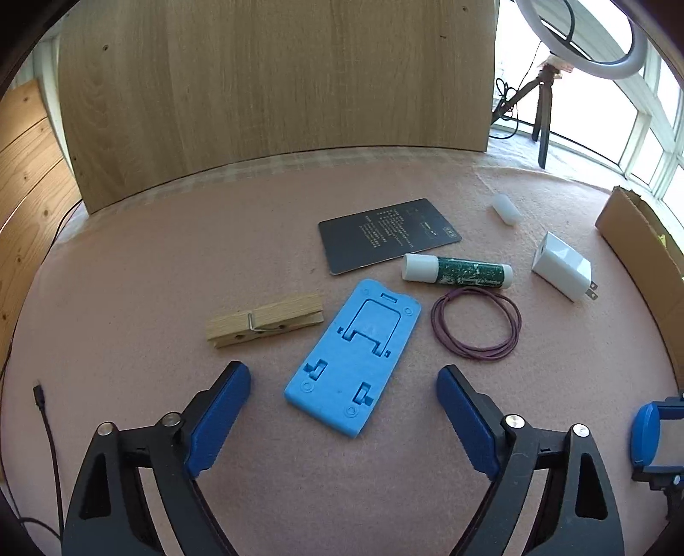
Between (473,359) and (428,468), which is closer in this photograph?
(428,468)

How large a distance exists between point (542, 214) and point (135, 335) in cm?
38.6

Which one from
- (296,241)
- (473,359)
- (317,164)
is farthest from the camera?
(317,164)

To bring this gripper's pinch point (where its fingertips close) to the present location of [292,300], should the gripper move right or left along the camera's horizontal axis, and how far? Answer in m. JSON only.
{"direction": "left", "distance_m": 0.026}

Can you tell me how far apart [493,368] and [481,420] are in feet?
0.206

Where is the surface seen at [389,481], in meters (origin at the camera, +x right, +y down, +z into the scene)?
(0.021, 0.085, 0.094)

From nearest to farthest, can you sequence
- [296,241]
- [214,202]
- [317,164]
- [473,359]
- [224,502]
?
[224,502]
[473,359]
[296,241]
[214,202]
[317,164]

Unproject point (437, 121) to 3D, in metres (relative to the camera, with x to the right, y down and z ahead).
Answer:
(0.124, -0.220, 0.273)

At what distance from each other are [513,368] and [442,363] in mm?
47

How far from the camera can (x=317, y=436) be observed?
0.353 feet

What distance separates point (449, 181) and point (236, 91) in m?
0.250

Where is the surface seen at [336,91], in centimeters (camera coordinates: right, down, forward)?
(-0.7, -22.2, 23.2)

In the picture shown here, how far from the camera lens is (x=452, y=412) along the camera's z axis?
9.7 cm

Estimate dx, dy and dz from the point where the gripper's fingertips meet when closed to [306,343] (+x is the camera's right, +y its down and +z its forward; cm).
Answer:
(-1.8, -0.7, 0.5)

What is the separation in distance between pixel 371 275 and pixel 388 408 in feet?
0.267

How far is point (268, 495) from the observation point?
0.089m

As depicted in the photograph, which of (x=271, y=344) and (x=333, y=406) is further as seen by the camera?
(x=271, y=344)

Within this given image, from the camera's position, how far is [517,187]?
24.8 cm

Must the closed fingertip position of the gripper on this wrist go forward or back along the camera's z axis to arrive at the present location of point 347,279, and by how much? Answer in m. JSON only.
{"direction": "forward", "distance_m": 0.031}

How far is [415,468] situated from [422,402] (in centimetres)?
3.3

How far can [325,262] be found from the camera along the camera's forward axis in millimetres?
169

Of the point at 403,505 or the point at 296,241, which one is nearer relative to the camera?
the point at 403,505

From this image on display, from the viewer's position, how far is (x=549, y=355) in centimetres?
12.7

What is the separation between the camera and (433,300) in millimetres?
152

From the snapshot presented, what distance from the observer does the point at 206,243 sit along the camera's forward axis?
0.182 meters

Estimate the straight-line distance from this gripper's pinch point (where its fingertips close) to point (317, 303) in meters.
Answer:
0.031

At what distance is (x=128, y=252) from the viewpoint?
18.1 cm
